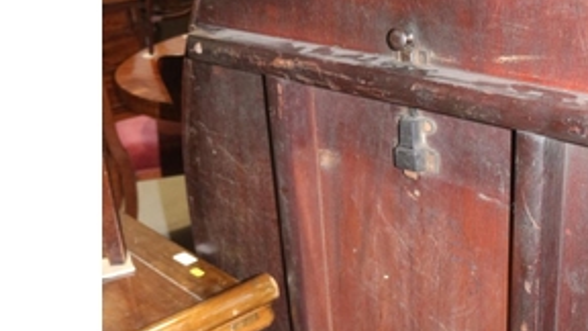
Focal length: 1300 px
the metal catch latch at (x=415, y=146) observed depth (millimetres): 1930
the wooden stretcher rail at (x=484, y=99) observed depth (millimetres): 1754
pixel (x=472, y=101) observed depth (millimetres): 1764
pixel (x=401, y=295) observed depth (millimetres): 2105
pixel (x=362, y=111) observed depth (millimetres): 2037
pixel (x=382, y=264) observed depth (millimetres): 2109
